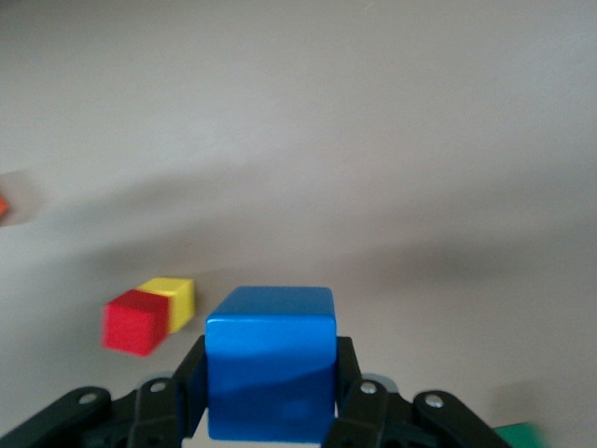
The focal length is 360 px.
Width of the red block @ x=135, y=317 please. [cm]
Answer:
6.3 centimeters
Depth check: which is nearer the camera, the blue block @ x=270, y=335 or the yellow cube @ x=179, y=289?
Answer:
the blue block
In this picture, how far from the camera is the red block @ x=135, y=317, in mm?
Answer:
353 millimeters
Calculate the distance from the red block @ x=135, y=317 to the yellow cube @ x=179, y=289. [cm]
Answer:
6.8 centimeters
